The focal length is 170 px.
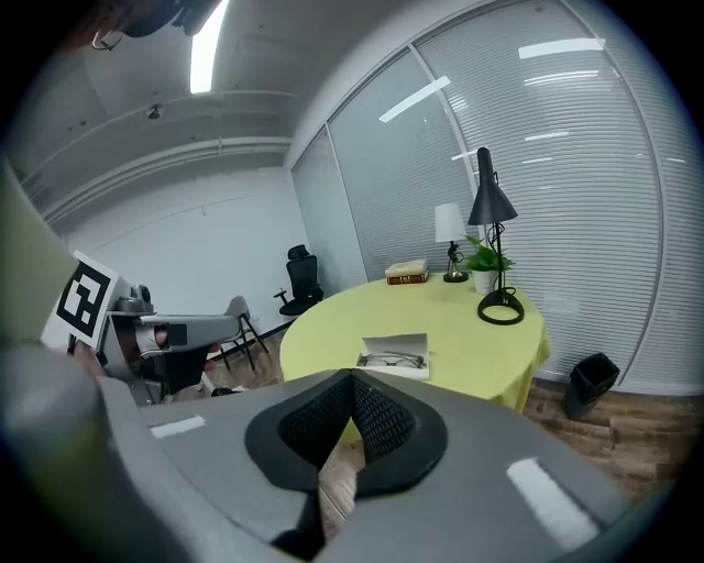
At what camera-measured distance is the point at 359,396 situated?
9.6 centimetres

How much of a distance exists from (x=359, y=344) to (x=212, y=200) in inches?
109.47

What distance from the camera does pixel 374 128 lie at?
105.3 cm

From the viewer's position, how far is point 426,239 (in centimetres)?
111.3

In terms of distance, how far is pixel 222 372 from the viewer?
1609 mm

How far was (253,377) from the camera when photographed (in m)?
1.465

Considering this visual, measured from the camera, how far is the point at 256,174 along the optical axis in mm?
2114

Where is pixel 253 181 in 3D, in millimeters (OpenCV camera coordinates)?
(-1522, -1549, 2104)

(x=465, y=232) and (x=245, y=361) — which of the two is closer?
(x=465, y=232)

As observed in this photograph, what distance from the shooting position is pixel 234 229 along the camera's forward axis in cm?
202.6

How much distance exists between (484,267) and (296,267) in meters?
2.228

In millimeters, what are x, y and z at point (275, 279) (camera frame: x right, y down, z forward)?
(-1156, -42, 2362)

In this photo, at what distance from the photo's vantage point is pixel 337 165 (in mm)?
1497

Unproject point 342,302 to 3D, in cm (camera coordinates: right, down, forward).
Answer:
(-5.3, 10.9, 87.9)

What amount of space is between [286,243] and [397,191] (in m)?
1.860

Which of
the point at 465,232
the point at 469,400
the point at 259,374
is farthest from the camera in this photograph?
the point at 259,374

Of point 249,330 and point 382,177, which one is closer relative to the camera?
point 382,177

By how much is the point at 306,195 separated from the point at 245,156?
1.295 metres

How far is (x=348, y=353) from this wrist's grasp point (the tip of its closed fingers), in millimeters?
374

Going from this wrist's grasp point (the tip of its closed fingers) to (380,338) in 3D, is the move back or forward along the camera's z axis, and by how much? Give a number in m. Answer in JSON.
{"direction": "forward", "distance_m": 0.284}

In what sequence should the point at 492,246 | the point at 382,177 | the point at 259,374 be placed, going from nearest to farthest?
1. the point at 492,246
2. the point at 382,177
3. the point at 259,374

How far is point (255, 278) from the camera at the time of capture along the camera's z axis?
221.0 cm

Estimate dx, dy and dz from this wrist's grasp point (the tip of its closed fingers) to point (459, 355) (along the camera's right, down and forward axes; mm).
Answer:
(249, 114, 216)

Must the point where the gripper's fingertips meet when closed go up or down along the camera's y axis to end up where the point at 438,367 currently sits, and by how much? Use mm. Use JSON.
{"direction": "down", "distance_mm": 131}

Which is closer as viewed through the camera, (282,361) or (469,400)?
(469,400)

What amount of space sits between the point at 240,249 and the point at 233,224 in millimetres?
370

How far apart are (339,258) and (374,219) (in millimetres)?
768
